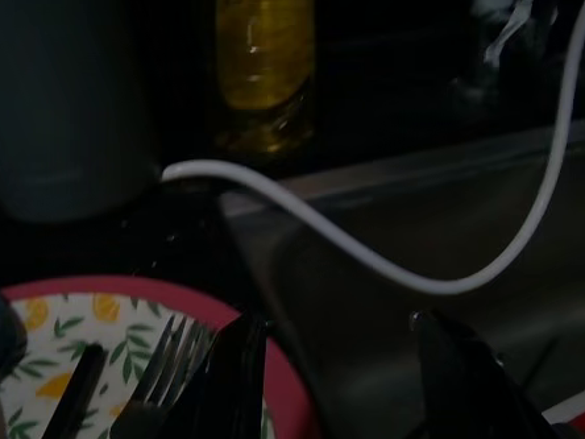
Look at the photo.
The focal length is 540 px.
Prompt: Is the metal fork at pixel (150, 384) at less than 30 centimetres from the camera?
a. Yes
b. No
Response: a

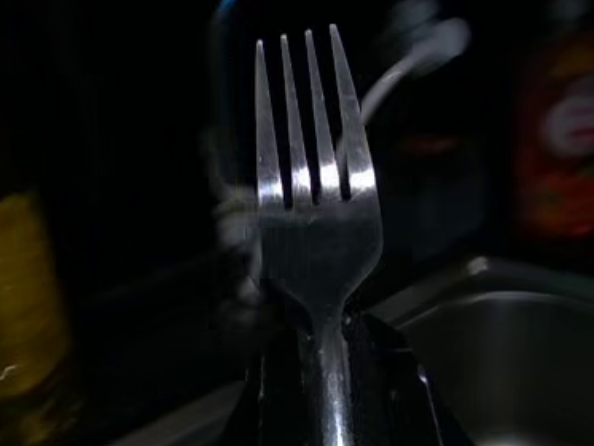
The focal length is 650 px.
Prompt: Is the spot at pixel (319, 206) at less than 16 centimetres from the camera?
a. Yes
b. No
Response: a

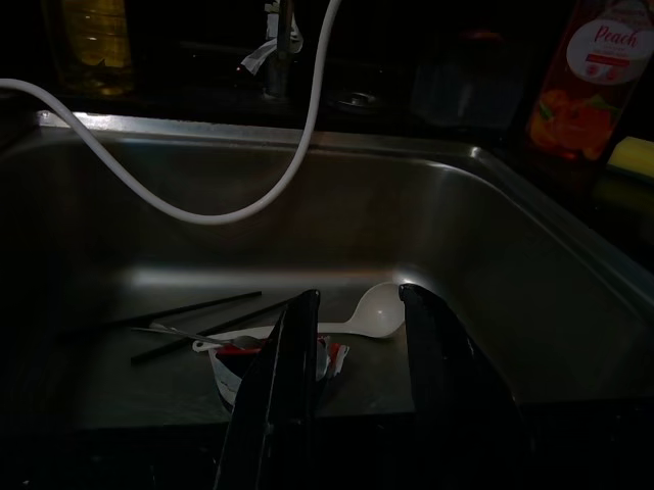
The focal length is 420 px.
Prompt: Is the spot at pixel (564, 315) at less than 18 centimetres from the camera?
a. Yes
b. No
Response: b

